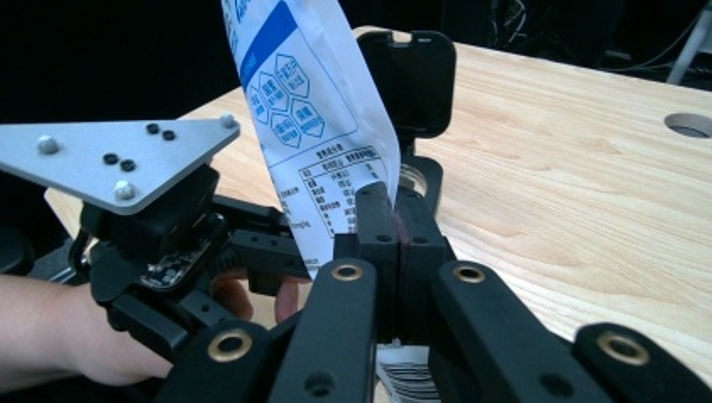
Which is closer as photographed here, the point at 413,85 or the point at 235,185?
the point at 413,85

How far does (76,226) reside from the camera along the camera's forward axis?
1.267 feet

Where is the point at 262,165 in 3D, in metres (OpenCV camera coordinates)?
(-0.108, -0.042, 0.428)

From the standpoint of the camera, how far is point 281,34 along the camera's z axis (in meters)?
0.122

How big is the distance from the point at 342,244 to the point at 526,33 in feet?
6.654

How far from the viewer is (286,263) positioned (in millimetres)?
197

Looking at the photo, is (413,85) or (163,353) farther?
(413,85)

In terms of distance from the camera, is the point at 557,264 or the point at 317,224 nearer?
the point at 317,224

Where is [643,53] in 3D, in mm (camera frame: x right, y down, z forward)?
(1275, -657, 1617)

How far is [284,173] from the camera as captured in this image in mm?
147

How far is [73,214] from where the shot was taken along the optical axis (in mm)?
402

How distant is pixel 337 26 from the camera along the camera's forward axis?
0.381 feet

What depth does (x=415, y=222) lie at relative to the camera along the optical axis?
89 millimetres

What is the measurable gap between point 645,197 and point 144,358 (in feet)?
1.316

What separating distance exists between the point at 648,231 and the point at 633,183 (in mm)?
60

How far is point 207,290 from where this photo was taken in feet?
0.548

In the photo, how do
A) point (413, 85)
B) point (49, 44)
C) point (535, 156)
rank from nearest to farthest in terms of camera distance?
point (413, 85) < point (535, 156) < point (49, 44)

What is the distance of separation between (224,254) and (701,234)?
0.357 meters

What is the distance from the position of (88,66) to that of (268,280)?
87.9 centimetres

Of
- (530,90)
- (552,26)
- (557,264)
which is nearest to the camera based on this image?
(557,264)

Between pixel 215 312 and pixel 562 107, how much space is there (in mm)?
452

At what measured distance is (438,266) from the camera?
7.8 centimetres

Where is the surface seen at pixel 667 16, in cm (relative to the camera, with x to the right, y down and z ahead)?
(127.0, -75.6, 149.2)
